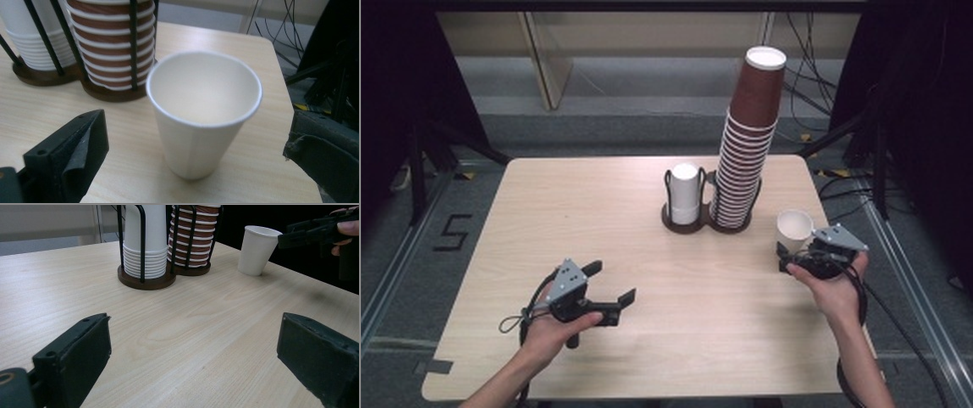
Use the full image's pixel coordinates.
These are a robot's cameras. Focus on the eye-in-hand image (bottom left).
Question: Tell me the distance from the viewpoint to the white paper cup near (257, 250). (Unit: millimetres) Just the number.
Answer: 366

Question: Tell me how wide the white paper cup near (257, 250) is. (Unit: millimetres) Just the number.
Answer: 60

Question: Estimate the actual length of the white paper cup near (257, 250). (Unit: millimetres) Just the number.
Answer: 106

